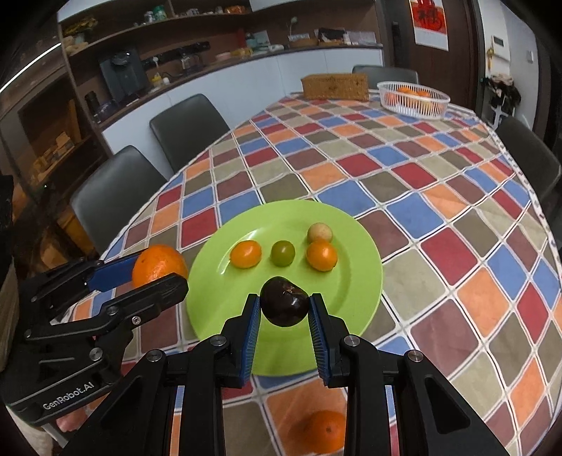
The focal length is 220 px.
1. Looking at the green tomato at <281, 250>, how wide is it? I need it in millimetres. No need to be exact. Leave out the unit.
27
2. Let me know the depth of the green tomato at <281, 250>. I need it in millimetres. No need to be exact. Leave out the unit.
238
